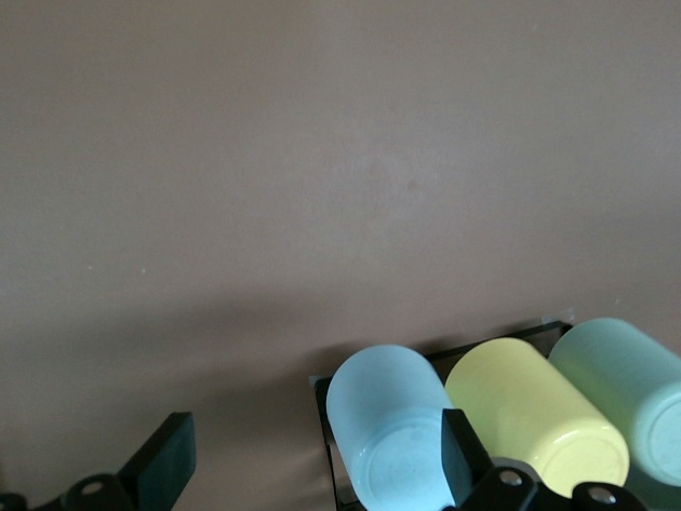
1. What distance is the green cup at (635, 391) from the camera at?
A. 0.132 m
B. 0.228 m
B.
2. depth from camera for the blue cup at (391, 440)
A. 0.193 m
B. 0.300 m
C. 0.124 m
A.
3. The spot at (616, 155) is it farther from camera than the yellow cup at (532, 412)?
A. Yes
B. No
A.
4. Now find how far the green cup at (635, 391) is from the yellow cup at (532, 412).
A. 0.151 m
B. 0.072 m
B.
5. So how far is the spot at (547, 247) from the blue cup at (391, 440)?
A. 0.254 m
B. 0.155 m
A.
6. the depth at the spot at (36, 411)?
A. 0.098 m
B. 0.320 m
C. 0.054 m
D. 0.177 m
B.
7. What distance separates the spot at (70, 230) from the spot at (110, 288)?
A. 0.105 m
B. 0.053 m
B.
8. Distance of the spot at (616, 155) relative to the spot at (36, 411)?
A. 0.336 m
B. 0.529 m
B.
